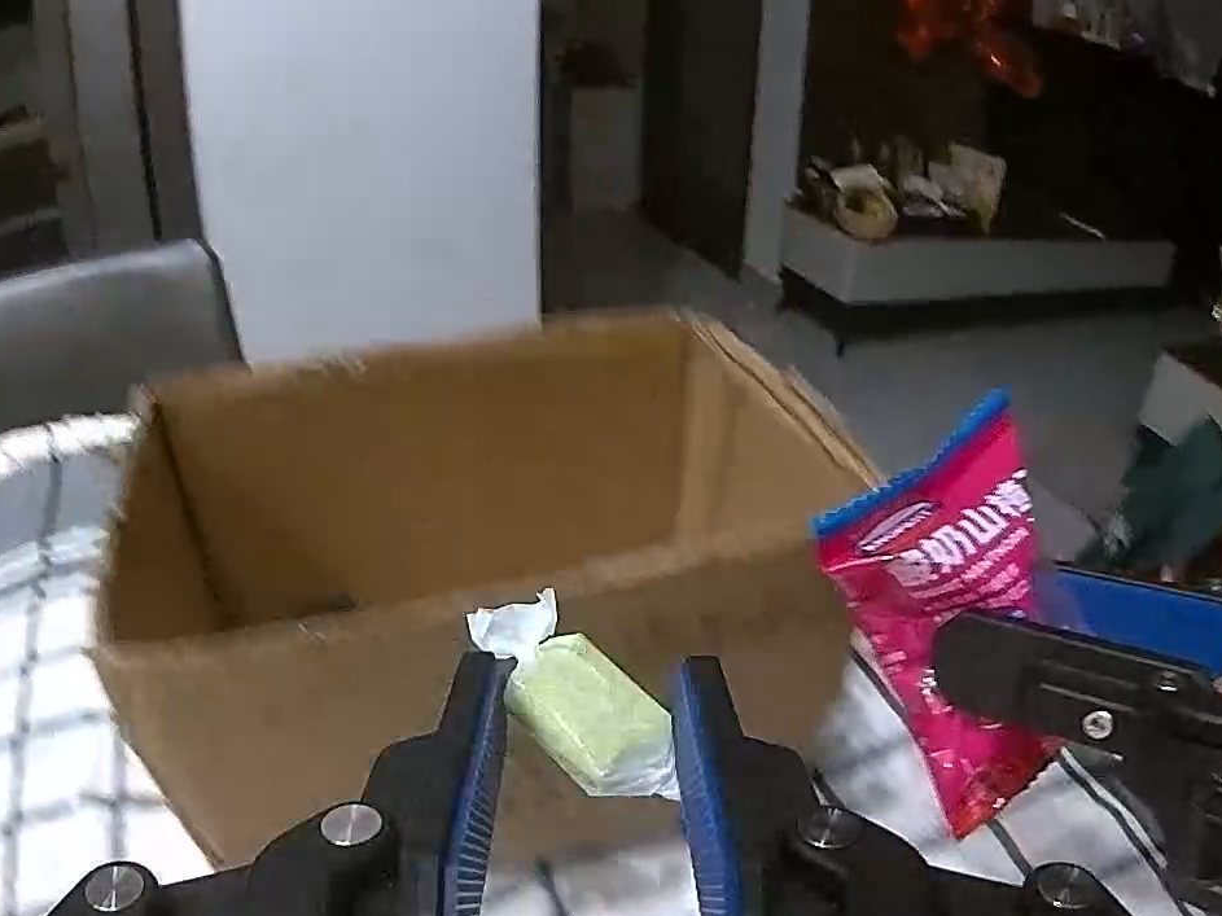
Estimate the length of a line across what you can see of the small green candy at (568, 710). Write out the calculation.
Real span ≈ 1.7 cm
Edge pixels: (536, 742), (616, 665)
Span in pixels = sqrt((616 - 536)^2 + (742 - 665)^2) = 111 px
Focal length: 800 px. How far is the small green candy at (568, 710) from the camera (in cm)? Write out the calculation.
Distance = focal length * real span / span in pixels = 800 * 1.7 / 111 = 12.3 cm
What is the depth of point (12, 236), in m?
2.52
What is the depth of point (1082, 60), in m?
2.27
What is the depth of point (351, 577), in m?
0.35
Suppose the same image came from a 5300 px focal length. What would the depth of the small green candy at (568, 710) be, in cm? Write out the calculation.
Distance = focal length * real span / span in pixels = 5300 * 1.7 / 111 = 81.2 cm
